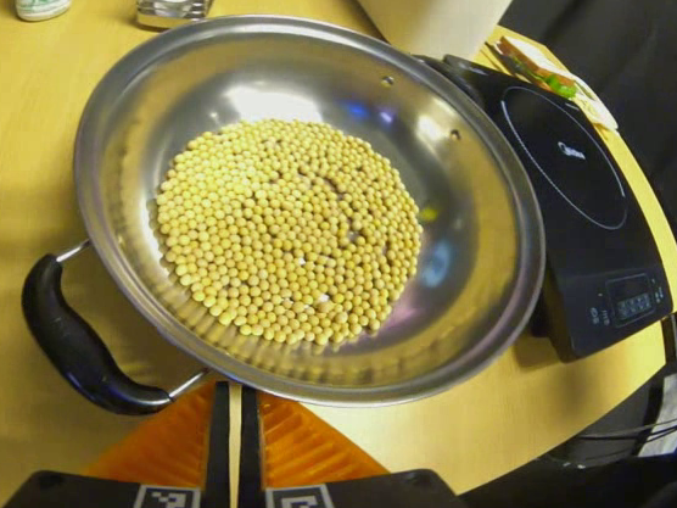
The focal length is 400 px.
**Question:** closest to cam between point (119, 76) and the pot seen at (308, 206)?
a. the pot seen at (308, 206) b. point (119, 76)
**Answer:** b. point (119, 76)

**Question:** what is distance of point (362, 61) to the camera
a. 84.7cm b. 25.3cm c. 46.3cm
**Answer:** b. 25.3cm

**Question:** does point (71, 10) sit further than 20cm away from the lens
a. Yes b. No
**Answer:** a. Yes

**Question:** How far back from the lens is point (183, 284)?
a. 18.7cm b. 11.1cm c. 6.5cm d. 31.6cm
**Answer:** a. 18.7cm

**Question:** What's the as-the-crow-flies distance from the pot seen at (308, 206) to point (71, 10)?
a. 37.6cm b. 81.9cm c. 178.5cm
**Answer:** a. 37.6cm

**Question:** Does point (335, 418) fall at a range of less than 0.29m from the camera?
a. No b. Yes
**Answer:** b. Yes

